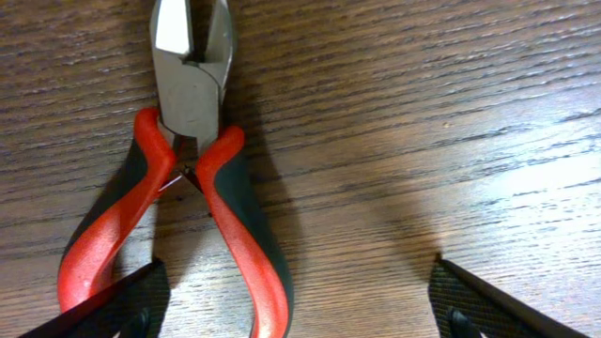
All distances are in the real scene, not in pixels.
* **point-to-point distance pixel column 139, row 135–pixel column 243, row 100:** 0.024 m
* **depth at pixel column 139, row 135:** 0.065 m
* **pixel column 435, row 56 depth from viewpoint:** 0.068 m
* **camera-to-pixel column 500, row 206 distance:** 0.086 m
